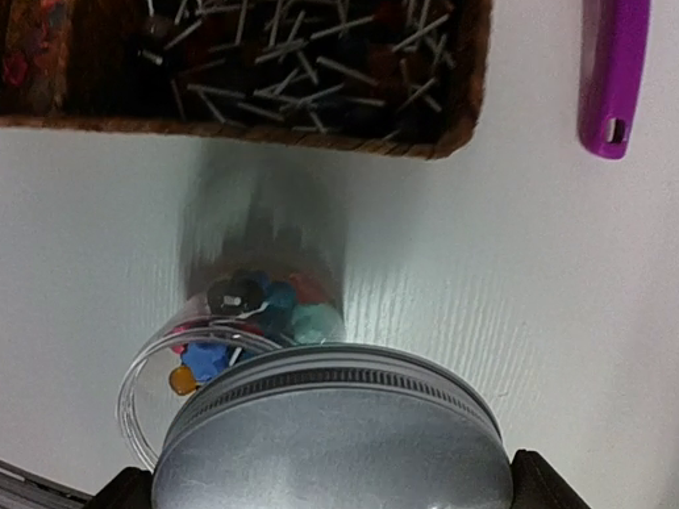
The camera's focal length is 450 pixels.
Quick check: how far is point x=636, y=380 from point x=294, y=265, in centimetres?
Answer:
23.0 centimetres.
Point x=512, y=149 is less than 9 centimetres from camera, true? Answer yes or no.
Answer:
No.
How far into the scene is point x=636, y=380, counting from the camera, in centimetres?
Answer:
24.3 centimetres.
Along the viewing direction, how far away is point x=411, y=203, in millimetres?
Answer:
222 millimetres.
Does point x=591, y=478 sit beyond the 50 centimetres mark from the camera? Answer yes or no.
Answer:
No.
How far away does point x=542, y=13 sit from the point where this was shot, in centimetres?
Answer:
19.6 centimetres.
